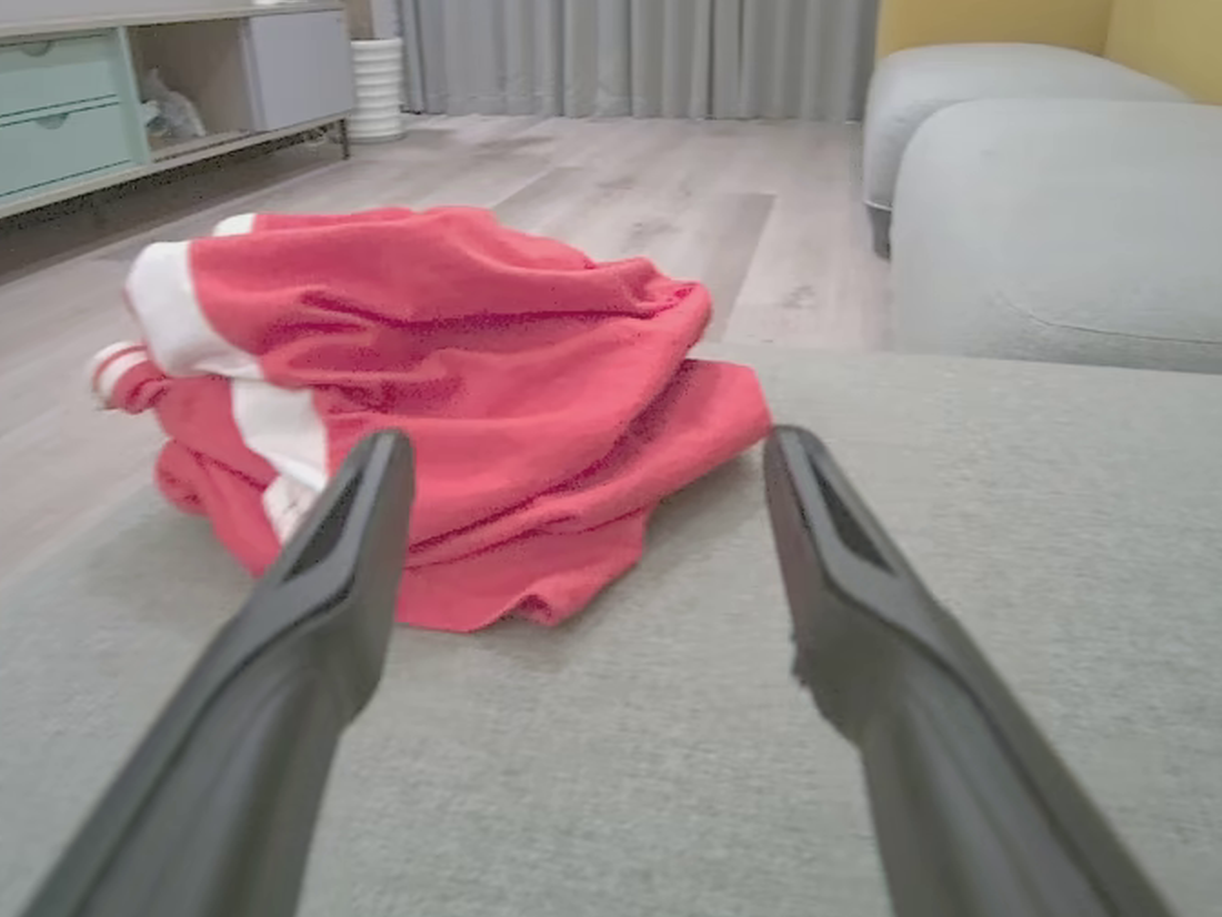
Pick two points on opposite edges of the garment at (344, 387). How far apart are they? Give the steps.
Physical size ≈ 19.6 cm
Edges: (139, 326), (683, 488)
Size in the image = √((683 − 139)² + (488 − 326)²) = 568 px
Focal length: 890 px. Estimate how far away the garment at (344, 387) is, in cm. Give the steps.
Depth = focal length × physical size ÷ size in the image = 890 × 19.6 ÷ 568 = 30.7 cm
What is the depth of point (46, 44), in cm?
184.6
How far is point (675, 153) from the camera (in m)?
2.964
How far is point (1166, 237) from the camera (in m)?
0.691
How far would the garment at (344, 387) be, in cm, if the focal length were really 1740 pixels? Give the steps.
Depth = focal length × physical size ÷ size in the image = 1740 × 19.6 ÷ 568 = 60.0 cm
